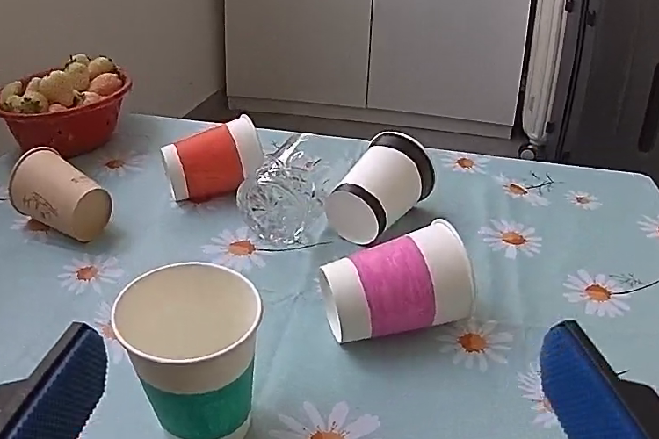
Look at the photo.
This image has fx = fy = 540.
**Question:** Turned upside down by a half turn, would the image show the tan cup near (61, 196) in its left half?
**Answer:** No.

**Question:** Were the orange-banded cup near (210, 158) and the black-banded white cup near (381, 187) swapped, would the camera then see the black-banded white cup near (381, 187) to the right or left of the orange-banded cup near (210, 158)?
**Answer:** Left.

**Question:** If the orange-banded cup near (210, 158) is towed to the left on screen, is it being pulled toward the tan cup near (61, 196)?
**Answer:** Yes.

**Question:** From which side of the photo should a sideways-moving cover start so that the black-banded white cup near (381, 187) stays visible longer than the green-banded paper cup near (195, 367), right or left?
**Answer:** Left.

